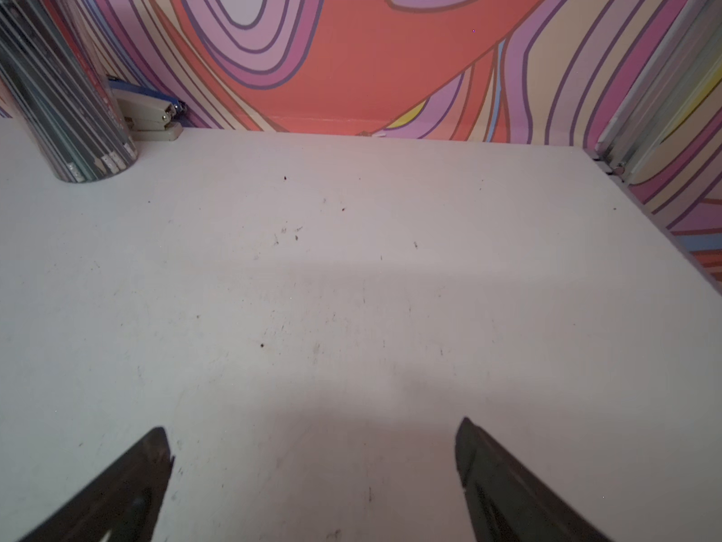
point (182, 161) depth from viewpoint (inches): 12.2
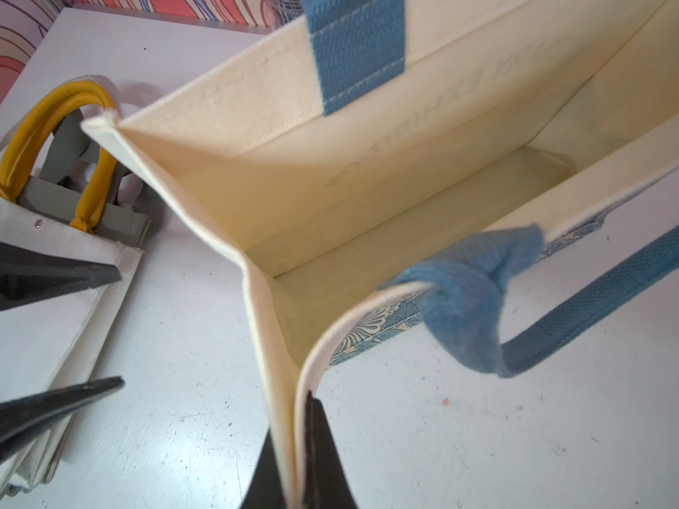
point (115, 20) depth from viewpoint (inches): 18.3
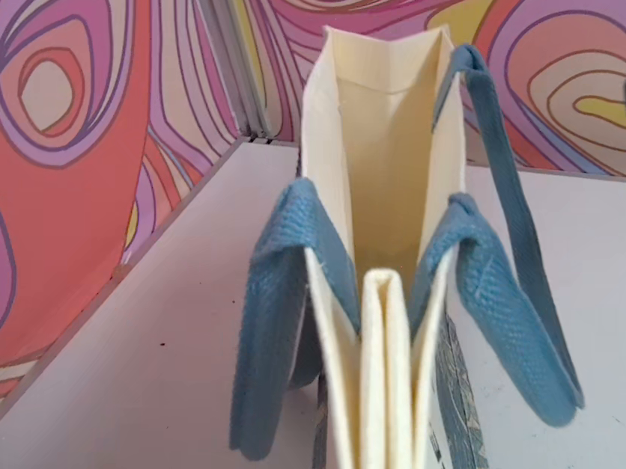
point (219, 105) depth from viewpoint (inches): 29.9
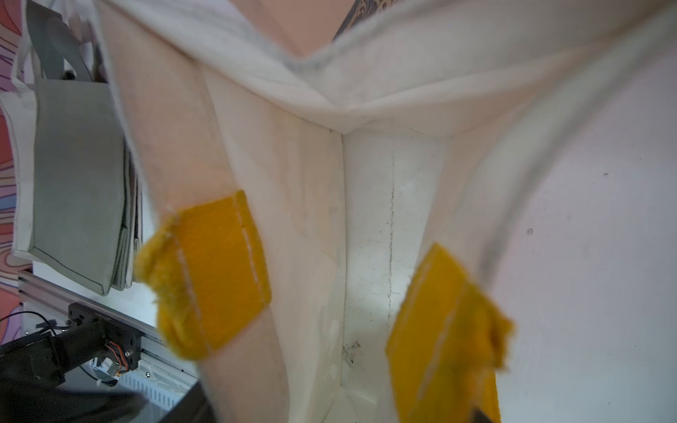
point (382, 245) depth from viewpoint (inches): 10.9
